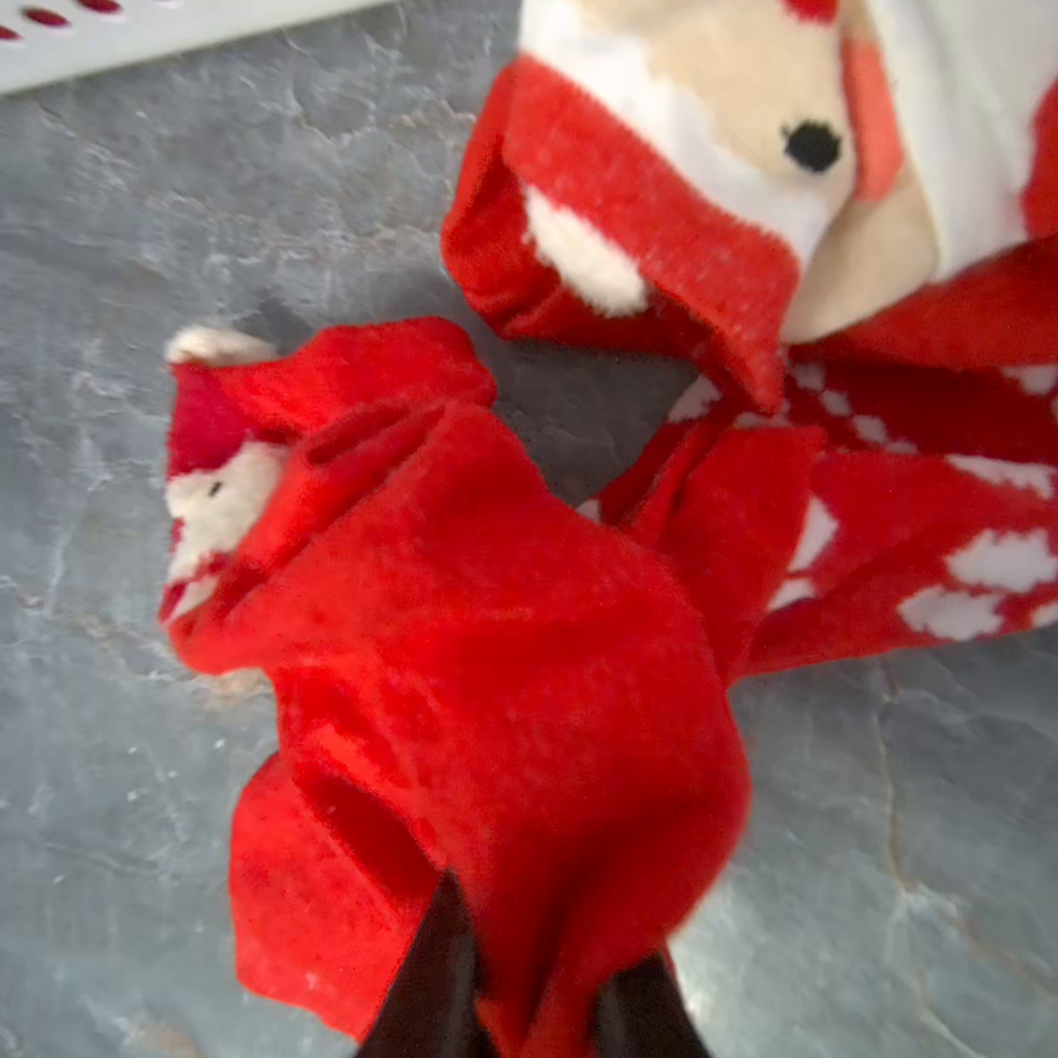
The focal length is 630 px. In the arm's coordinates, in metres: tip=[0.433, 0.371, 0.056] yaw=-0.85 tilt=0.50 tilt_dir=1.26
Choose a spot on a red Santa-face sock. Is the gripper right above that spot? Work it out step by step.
Red Santa-face sock: at (983, 221)
Where the gripper would land: (580, 769)
Offset right in the image ≈ 0.058 m
Offset up in the image ≈ 0.087 m
Image right, in the arm's axes = (cos(yaw), sin(yaw)) = (cos(-0.85), sin(-0.85)) = (0.660, -0.751)
Image up, in the arm's axes = (-sin(yaw), cos(yaw)) = (0.751, 0.660)
Move = offset right × image right + offset up × image up = 0.058 × (0.660, -0.751) + 0.087 × (0.751, 0.660) = (0.104, 0.014) m
New position = tip + move = (0.433, 0.371) + (0.104, 0.014) = (0.537, 0.385) m
Distance to move = √(0.104² + 0.014²) = 0.105 m
Lined up (within 0.02 m)? 0.105 ≥ 0.02, so no
